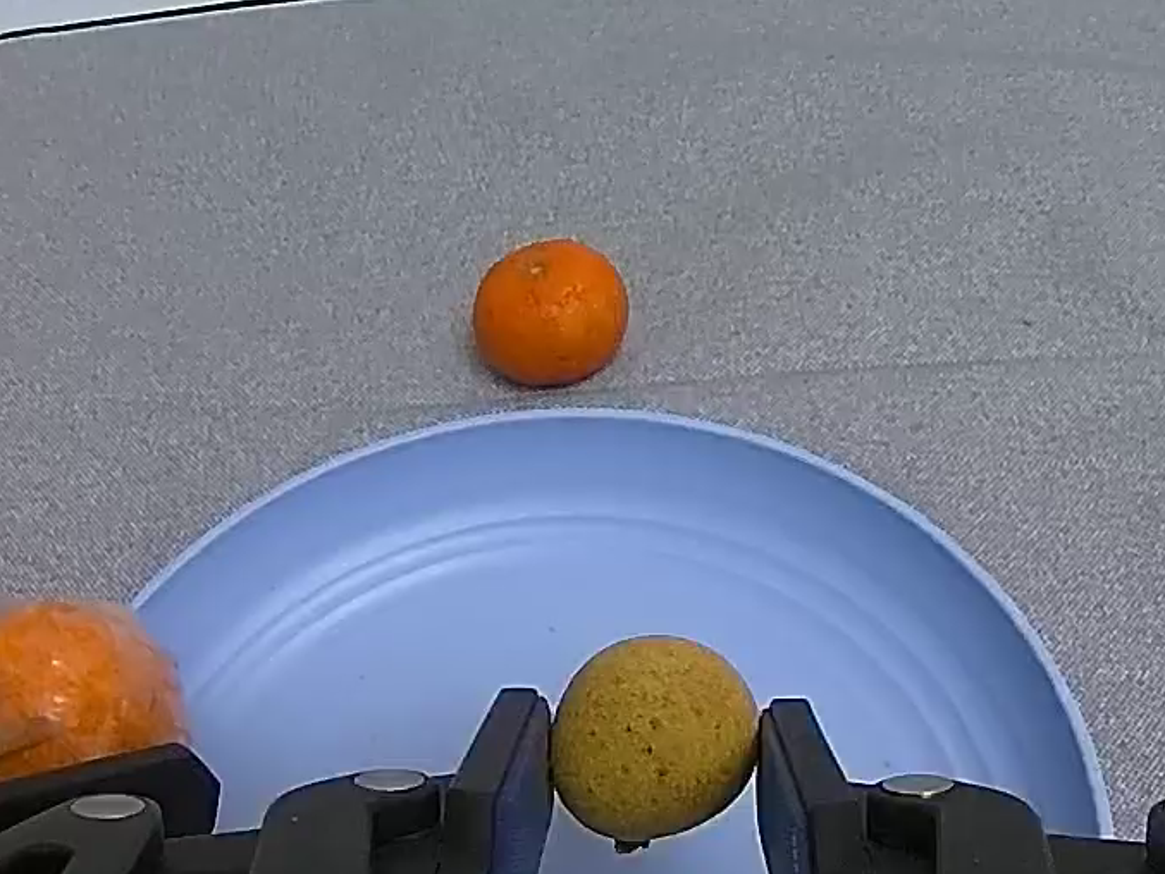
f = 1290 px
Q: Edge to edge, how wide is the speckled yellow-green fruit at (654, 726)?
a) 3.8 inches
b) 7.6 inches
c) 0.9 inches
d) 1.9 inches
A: c)
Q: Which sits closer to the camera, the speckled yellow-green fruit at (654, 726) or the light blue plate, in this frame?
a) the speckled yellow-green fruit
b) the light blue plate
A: a)
